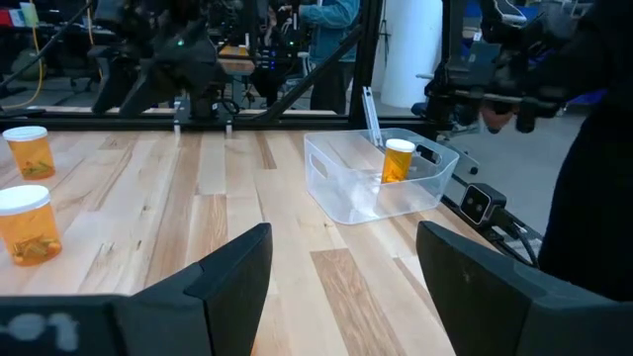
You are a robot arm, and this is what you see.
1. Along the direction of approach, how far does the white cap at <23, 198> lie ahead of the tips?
17.4 centimetres
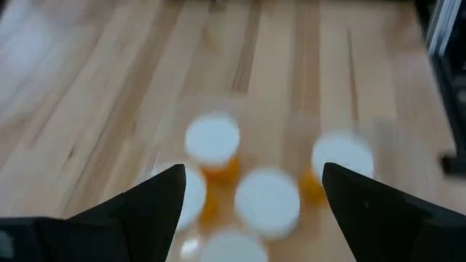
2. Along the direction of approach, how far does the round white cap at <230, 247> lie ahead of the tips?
2.0 centimetres
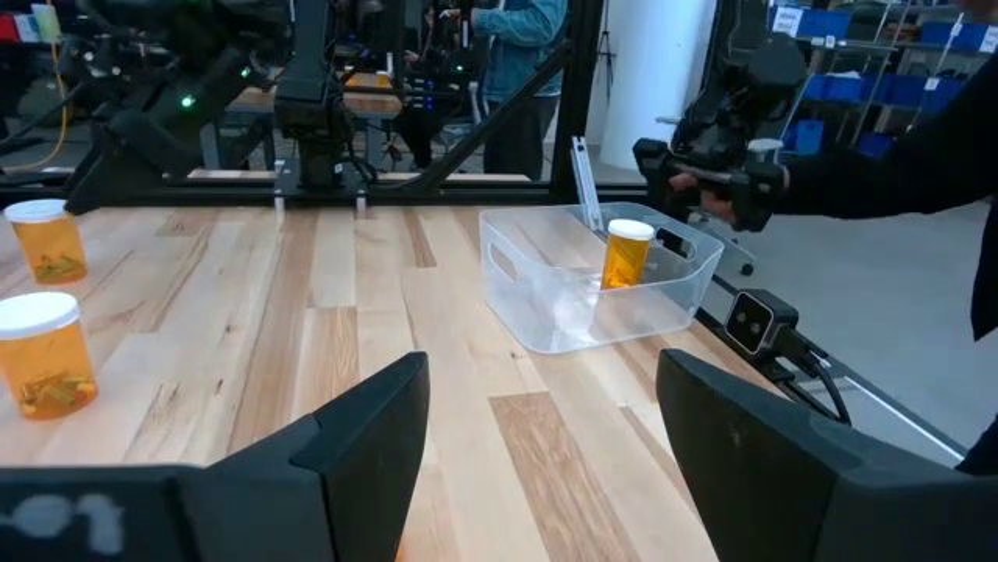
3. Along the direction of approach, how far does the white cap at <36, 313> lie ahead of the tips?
17.4 centimetres
